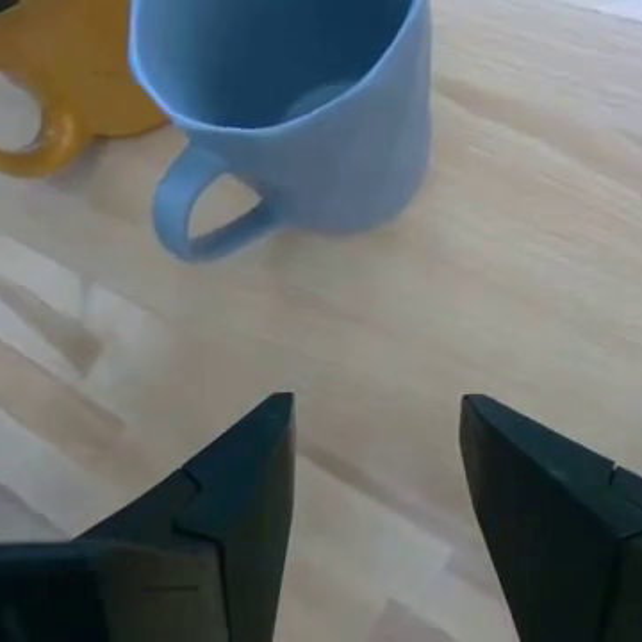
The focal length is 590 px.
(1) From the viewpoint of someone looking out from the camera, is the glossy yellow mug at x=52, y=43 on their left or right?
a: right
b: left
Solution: b
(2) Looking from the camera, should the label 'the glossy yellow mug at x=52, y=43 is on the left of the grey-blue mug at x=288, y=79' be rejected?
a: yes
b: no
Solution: b
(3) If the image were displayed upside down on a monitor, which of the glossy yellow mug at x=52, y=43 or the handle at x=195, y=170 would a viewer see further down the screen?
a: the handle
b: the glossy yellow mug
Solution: b
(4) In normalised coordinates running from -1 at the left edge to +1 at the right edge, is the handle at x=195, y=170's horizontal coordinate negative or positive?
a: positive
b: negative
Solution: b
